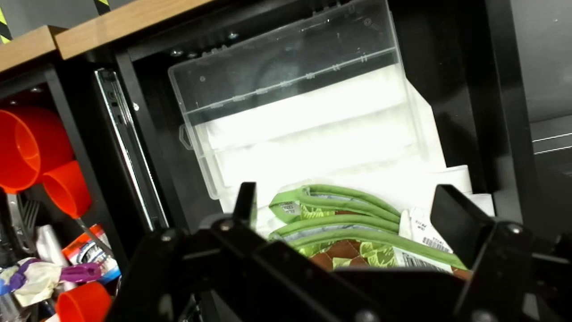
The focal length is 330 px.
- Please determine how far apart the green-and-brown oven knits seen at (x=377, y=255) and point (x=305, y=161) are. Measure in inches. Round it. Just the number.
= 4
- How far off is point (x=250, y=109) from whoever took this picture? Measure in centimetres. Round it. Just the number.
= 32
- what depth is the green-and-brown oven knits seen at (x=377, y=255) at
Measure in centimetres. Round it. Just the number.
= 27
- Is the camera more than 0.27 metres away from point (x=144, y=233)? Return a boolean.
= True
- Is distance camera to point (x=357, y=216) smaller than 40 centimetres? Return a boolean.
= True
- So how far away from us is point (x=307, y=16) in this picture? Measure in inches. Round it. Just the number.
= 11
